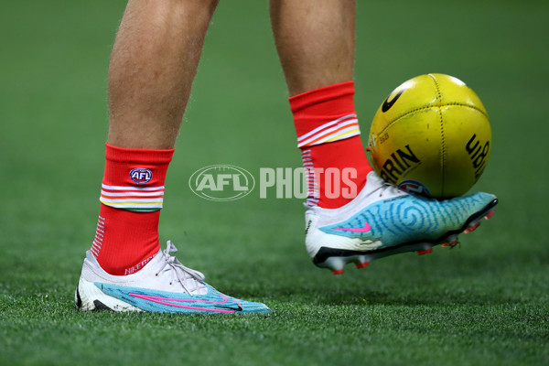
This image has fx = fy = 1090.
Planning a pinch grasp on the sherrin football at 431,136: how wide is it in feet? Answer in JSON.
Answer: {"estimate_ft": 0.6}
the red sock at 130,209 how wide
I need it in feet. Answer in JSON.
Answer: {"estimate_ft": 0.3}
In this picture, how far from the camera is the sherrin football at 431,136 in feet? Answer in JSON.
Answer: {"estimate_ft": 5.3}
